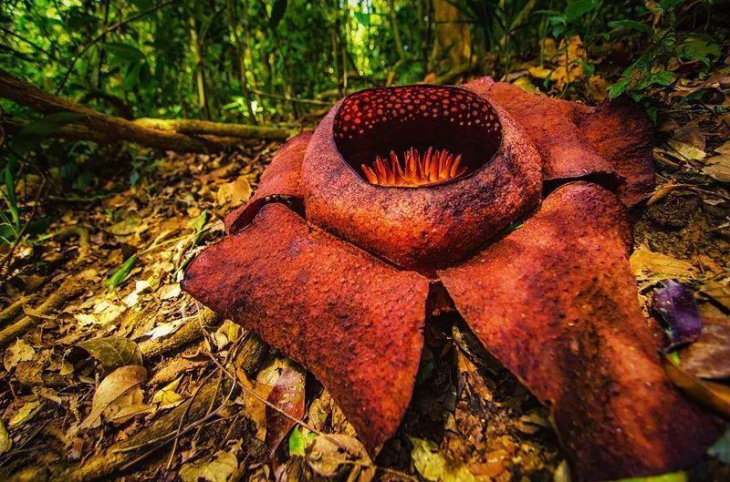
- the rafflesia flower at (462,242) depth (from camera): 44.1 cm
- the dry fallen leaf at (285,403) span across: 4.4 cm
